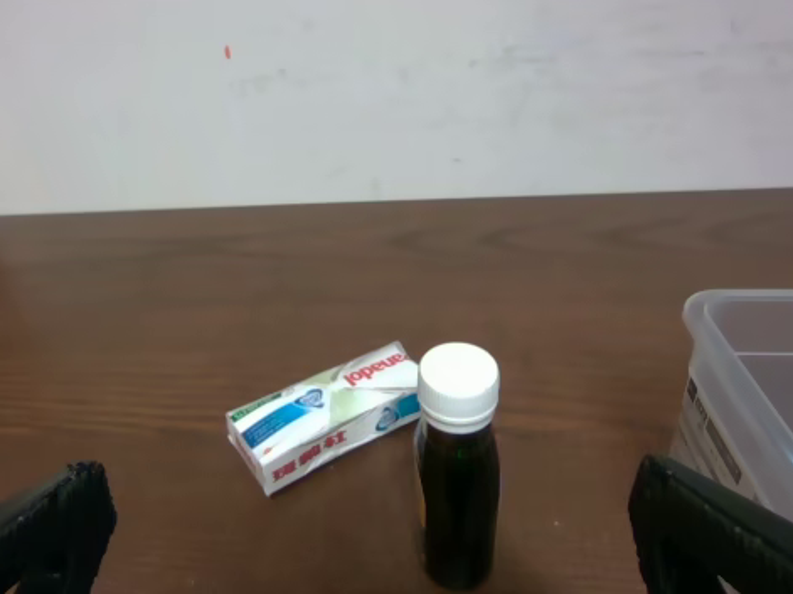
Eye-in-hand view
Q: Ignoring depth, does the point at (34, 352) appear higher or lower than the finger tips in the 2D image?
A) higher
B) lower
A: A
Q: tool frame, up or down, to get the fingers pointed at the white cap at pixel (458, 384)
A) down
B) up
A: A
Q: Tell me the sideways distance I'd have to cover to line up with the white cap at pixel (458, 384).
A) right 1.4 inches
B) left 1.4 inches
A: A
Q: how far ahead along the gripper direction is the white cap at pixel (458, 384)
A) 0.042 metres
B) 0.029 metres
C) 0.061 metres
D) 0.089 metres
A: D
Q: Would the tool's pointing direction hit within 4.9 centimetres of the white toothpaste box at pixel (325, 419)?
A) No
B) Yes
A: A
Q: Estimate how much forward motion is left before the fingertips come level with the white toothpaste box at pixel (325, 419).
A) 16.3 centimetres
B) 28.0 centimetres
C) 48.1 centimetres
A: A
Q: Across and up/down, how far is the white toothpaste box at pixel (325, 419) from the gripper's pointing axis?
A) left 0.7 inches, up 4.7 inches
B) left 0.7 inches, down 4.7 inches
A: B
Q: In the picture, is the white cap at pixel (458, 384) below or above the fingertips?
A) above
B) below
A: A
